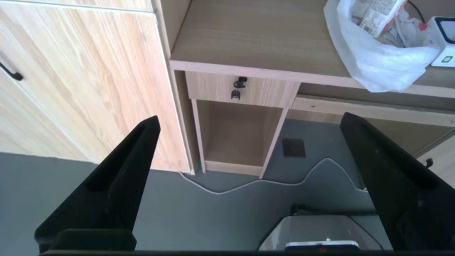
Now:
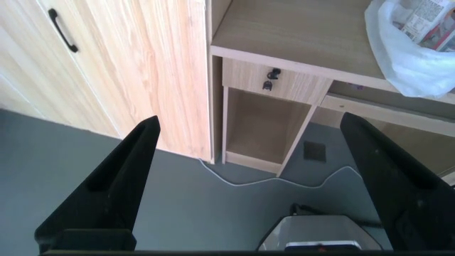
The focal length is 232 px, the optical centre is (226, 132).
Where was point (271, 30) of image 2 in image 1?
[233, 37]
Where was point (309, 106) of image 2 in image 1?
[281, 109]
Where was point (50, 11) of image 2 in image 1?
out of view
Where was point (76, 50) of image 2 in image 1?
[21, 77]
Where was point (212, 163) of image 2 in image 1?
[193, 174]
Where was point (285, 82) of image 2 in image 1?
[253, 89]
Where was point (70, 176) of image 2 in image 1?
[40, 210]
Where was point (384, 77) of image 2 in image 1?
[350, 76]
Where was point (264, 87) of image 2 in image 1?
[233, 96]
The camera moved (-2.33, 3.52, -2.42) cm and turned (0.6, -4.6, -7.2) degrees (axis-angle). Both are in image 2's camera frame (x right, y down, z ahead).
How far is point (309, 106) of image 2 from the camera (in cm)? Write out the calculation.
Same point in image 1: (281, 109)
Lens distortion: small
Corrected for the turn = (281, 109) rotated by (-0.6, 4.6, 7.2) degrees = (303, 119)
Disparity in y = 119 - 106 = 13 px
Pixels from centre = 119 - 132 = -13 px
Depth = (focal length * move down - pixels from centre * move ahead) / disparity = (232 * 3.52 - (-13) * (-2.42)) / 13 = (816.64 - 31.46) / 13 = 785.18 / 13 = 60.4 cm
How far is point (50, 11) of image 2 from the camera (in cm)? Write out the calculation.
Same point in image 1: out of view, so can't triangulate
Depth by eye ~ 51.6 cm
